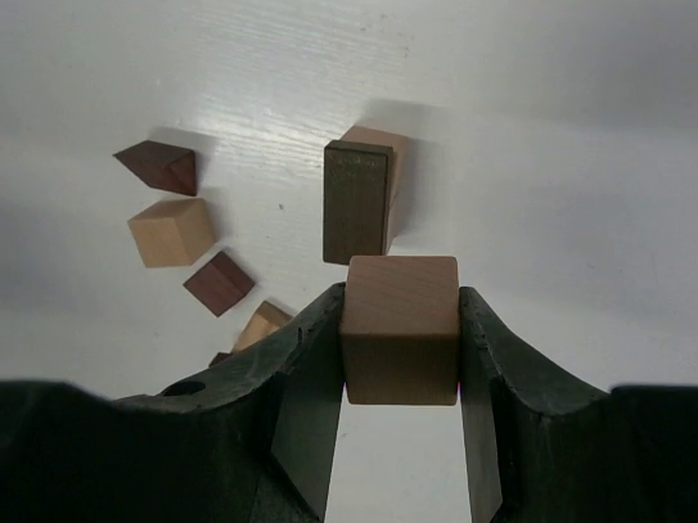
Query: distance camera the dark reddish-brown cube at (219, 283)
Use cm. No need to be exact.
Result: 30 centimeters.
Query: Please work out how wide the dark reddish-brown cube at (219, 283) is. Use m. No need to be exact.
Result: 0.03 meters.
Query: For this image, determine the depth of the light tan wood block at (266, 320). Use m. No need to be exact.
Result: 0.31 meters.
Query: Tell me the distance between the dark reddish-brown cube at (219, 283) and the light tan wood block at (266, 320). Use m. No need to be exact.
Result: 0.04 meters.
